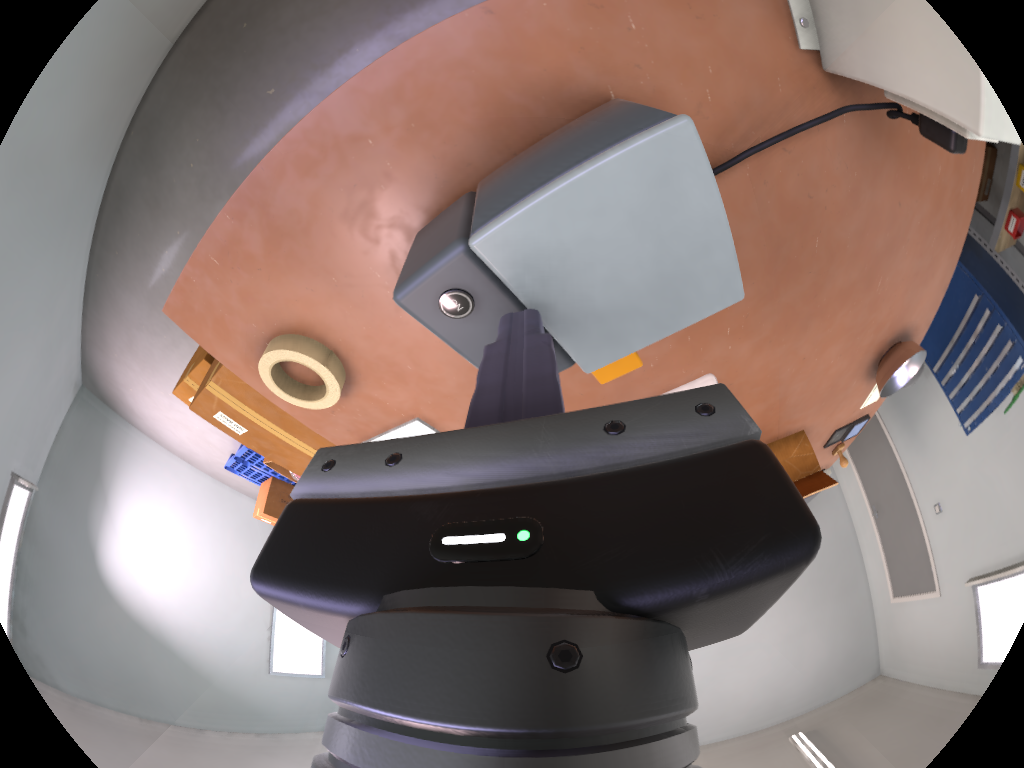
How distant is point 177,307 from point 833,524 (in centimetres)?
492.6

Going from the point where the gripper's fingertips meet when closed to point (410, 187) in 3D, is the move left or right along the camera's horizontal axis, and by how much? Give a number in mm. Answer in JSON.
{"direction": "left", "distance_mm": 84}

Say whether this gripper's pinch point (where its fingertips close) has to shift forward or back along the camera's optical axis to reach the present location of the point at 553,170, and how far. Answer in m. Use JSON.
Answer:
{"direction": "back", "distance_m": 0.037}

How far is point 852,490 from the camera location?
230.5 centimetres

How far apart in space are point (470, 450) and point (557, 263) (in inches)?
4.99

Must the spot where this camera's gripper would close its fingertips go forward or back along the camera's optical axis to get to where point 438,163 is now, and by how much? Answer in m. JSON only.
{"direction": "forward", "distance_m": 0.026}

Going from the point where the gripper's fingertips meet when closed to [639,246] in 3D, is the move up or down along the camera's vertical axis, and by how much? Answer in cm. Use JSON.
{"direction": "up", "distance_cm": 4.3}

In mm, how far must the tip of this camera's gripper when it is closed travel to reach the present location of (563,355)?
64

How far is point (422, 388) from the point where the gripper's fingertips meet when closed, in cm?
25.9

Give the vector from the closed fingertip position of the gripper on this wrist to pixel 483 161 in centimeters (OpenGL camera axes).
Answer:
(-2.7, 13.3, -2.8)

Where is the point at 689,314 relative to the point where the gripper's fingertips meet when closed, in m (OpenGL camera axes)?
(0.108, 0.016, -0.012)

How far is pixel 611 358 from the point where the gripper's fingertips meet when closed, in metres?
0.08

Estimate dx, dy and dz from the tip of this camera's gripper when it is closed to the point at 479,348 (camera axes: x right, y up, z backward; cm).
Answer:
(-2.8, -0.5, -4.7)

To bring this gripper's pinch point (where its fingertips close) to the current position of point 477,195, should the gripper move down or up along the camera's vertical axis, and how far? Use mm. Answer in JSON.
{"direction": "up", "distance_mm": 96}

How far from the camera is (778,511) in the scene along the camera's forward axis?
39 millimetres

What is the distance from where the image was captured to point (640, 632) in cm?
3.3

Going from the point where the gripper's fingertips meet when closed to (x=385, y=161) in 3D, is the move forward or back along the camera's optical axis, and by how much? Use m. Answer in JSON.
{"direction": "forward", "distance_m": 0.019}

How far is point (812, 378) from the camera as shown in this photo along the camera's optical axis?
433 mm

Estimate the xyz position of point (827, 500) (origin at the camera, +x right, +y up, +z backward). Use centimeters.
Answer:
(369.2, -136.3, -259.5)

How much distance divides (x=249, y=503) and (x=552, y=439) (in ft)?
15.04
